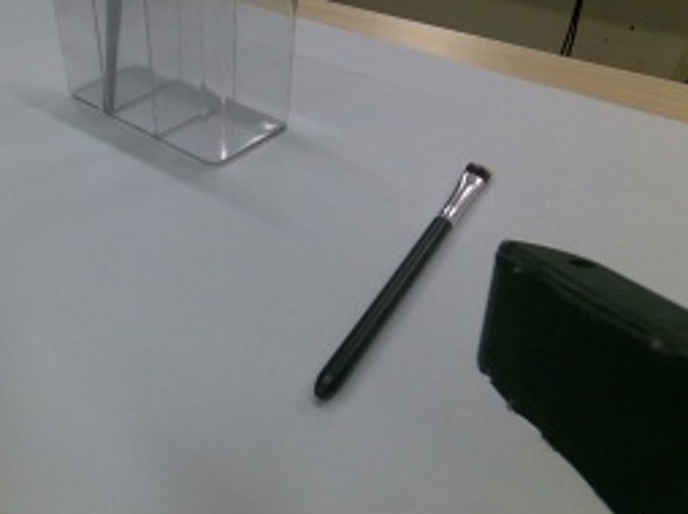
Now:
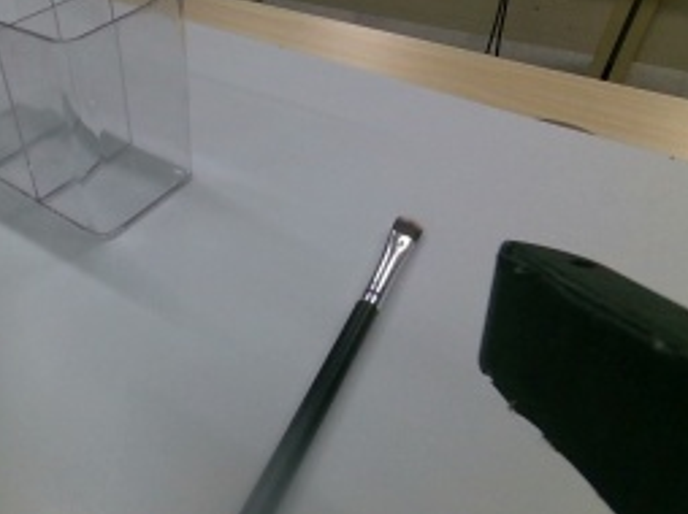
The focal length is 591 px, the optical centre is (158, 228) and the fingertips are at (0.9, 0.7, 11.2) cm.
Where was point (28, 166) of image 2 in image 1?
[152, 108]
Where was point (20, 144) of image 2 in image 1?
[146, 88]
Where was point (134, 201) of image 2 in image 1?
[240, 140]
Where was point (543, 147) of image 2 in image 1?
[604, 122]
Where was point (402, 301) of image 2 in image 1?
[467, 231]
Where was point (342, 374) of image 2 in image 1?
[404, 291]
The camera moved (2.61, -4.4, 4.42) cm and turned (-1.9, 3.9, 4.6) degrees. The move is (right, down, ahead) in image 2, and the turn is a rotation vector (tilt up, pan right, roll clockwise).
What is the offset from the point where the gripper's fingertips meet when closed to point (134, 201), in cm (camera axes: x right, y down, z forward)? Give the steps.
Match in image 1: (240, 140)
Lens distortion: small
With the camera's turn undone = (240, 140) rotated by (1.9, -3.9, -4.6) degrees = (192, 116)
Parallax in y = 116 - 201 = -85 px
Pixels from centre = 116 - 228 = -112 px
Depth = (focal length · move down - pixels from centre · move ahead) / parallax = (591 · (-4.4) - (-112) · 4.42) / (-85) = (-2600.4 - (-495.04)) / (-85) = -2105.36 / (-85) = 24.8 cm
Right of the camera = (x - centre x) · depth / focal length = (134 - 158) · 24.8 / 591 = -1.0 cm
Down from the camera = (y - centre y) · depth / focal length = (201 - 228) · 24.8 / 591 = -1.1 cm
Offset = (right, down, depth) - fingertips = (-1.0, -1.1, 24.8) - (0.9, 0.7, 11.2) = (-1.9, -1.8, 13.6) cm
If I closed now, would that point be between the fingertips? no
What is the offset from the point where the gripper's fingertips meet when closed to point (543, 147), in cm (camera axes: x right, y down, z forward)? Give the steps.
Match in image 1: (604, 122)
Lens distortion: small
With the camera's turn undone = (604, 122) rotated by (1.9, -3.9, -4.6) degrees = (537, 75)
Parallax in y = 75 - 147 = -72 px
Pixels from centre = 75 - 228 = -153 px
Depth = (focal length · move down - pixels from centre · move ahead) / parallax = (591 · (-4.4) - (-153) · 4.42) / (-72) = (-2600.4 - (-676.26)) / (-72) = -1924.14 / (-72) = 26.7 cm
Right of the camera = (x - centre x) · depth / focal length = (543 - 158) · 26.7 / 591 = 17.4 cm
Down from the camera = (y - centre y) · depth / focal length = (147 - 228) · 26.7 / 591 = -3.7 cm
Offset = (right, down, depth) - fingertips = (17.4, -3.7, 26.7) - (0.9, 0.7, 11.2) = (16.5, -4.4, 15.5) cm
If I closed now, would that point be between the fingertips? no
